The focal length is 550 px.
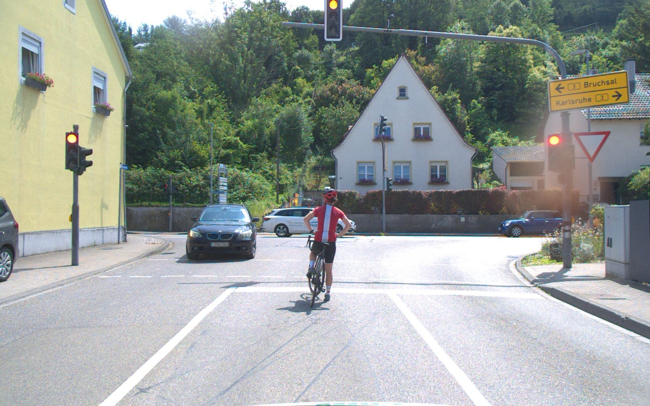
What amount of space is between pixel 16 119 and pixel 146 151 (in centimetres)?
3279

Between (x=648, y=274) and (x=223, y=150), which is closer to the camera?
(x=648, y=274)

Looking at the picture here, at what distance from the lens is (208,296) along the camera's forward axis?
9030mm

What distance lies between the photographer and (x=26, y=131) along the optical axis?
14.6 metres

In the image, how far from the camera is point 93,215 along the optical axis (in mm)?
18419

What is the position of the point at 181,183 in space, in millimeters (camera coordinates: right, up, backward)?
(-10082, 1031, -37149)

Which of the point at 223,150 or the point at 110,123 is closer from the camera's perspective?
the point at 110,123

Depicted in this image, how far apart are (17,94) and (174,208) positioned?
21.2m

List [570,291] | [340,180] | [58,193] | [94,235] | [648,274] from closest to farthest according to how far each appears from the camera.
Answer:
[570,291] → [648,274] → [58,193] → [94,235] → [340,180]

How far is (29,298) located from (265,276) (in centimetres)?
428

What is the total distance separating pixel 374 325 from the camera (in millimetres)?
6900

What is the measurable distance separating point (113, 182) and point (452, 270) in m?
13.2

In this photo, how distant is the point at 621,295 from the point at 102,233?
640 inches

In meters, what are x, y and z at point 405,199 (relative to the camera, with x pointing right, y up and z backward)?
(4.60, 0.04, -33.49)

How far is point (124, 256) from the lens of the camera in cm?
1565

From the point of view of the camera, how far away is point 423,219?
3339 cm

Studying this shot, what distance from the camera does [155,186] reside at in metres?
37.1

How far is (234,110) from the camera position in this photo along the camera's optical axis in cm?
6991

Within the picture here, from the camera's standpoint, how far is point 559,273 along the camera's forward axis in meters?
11.9

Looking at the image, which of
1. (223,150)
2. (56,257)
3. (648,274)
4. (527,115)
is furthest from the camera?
(527,115)

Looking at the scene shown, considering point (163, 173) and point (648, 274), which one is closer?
point (648, 274)

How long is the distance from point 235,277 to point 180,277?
1153 mm

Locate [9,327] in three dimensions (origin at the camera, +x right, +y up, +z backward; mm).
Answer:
(-4037, -1536, -6873)
